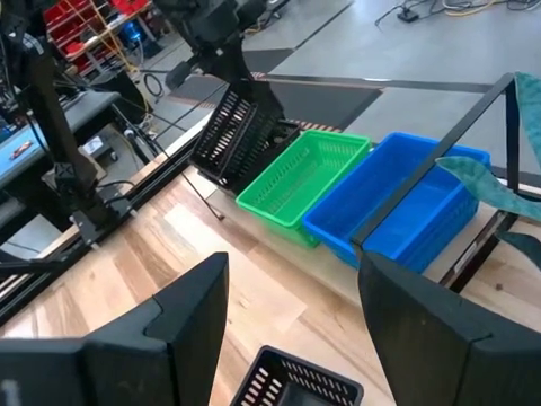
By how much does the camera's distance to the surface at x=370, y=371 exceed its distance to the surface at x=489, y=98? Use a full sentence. The difference in camera distance, the surface at x=370, y=371 minus the surface at x=489, y=98, is 2.6 in.
